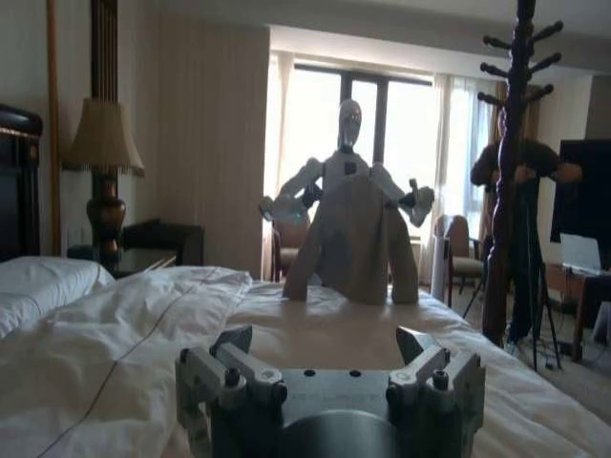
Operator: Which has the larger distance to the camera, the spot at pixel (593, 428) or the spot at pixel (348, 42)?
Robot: spot at pixel (348, 42)
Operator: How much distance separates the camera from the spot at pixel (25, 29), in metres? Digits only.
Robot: 1.55
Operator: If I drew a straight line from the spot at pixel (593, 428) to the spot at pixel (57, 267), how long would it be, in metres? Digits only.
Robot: 1.87
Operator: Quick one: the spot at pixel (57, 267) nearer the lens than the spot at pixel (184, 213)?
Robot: Yes.
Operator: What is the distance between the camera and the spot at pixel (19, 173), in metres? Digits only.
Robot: 1.50
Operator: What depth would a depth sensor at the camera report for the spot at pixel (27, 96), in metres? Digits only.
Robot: 1.58
